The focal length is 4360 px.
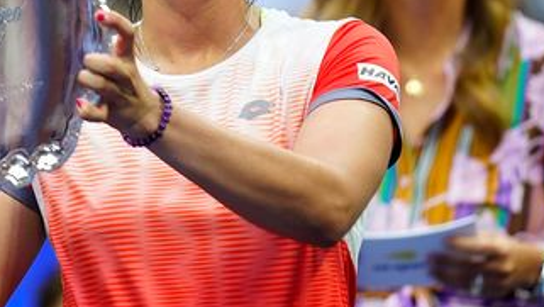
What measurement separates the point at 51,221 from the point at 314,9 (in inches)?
118

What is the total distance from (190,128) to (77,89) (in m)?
0.26

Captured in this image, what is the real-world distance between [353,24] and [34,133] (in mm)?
739

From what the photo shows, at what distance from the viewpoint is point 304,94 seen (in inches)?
248

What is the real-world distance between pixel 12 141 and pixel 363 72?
22.9 inches

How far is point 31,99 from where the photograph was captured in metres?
5.90

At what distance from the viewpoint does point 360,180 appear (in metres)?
5.88

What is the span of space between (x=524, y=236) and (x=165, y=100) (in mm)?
3547

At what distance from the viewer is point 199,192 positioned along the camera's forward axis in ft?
20.3

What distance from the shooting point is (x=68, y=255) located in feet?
20.7

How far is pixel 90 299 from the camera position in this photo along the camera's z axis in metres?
6.24

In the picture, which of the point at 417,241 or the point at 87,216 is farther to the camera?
the point at 417,241

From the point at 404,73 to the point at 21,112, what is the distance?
3.38 meters

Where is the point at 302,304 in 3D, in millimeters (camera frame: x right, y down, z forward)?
(43, 212, 6130)

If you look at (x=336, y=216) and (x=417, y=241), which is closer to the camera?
(x=336, y=216)

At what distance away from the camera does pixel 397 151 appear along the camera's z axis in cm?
625

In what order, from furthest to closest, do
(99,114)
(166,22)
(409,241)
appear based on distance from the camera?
(409,241) → (166,22) → (99,114)

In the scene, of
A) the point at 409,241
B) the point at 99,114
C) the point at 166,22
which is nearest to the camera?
the point at 99,114

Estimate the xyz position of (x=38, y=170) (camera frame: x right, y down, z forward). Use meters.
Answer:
(-0.32, 0.02, 5.91)

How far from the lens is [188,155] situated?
5.53 meters

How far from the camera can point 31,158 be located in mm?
5916

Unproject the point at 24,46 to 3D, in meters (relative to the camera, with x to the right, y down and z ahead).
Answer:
(-0.34, -0.15, 5.92)
